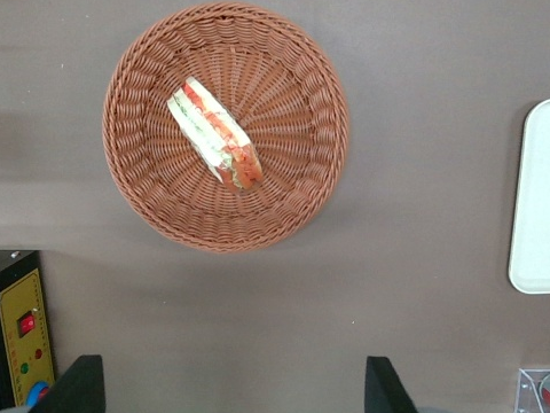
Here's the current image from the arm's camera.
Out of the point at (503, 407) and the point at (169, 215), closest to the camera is the point at (169, 215).
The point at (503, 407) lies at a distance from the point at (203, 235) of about 20.7 inches.
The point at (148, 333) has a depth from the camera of 25.5 inches.
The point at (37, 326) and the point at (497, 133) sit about 26.5 inches from each other.
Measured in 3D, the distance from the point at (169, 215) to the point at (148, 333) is 7.9 inches.
